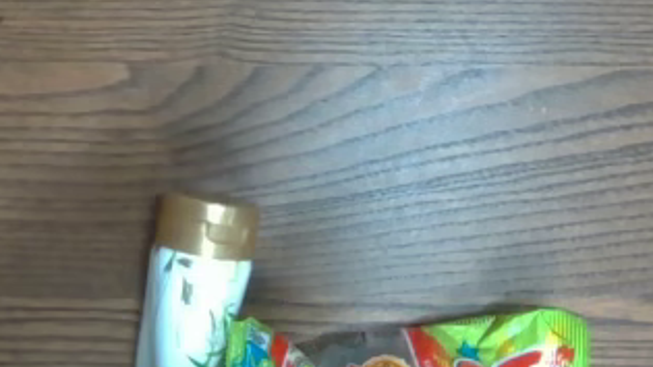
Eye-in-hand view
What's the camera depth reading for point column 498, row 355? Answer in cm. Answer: 32.7 cm
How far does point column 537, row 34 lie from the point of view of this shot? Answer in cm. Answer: 36.1 cm
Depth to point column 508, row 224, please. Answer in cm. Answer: 36.0 cm
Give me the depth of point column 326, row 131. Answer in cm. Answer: 35.4 cm
